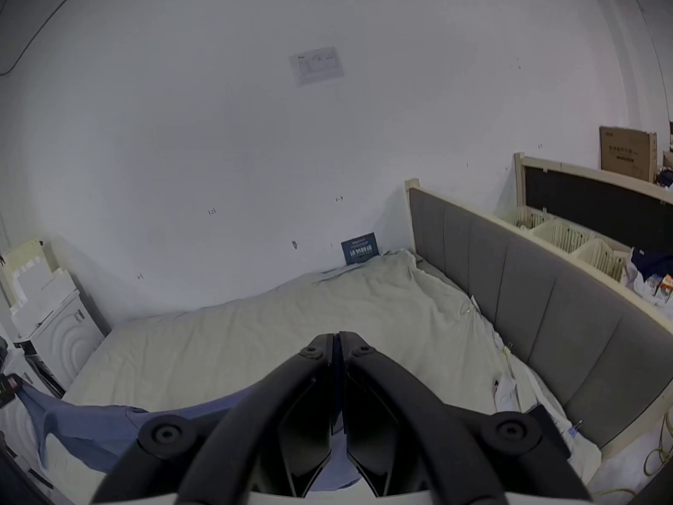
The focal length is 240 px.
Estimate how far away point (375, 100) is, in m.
1.01
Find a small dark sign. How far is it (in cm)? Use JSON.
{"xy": [359, 250], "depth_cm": 122.9}
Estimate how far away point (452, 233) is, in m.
0.74
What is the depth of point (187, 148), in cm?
93.2
